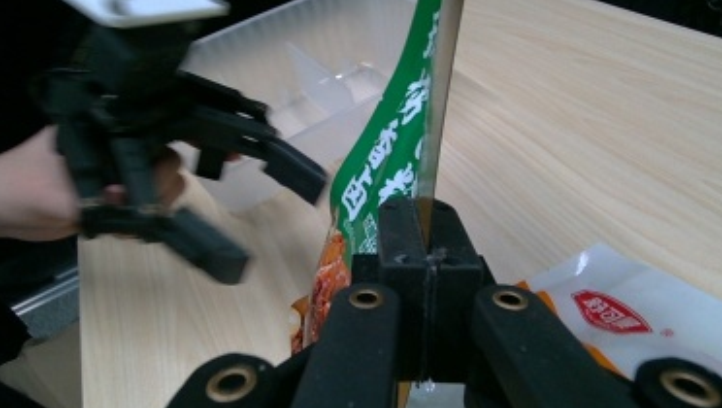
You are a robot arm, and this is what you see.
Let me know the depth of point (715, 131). 31.0 centimetres
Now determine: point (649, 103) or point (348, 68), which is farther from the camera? Point (348, 68)
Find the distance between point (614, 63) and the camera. 39.4 centimetres
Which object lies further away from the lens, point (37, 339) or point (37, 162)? Point (37, 339)
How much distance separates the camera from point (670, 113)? 33.3 centimetres
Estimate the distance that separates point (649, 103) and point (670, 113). 1.9 centimetres
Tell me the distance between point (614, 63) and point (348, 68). 26.6 centimetres
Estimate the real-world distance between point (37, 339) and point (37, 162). 28.2 centimetres
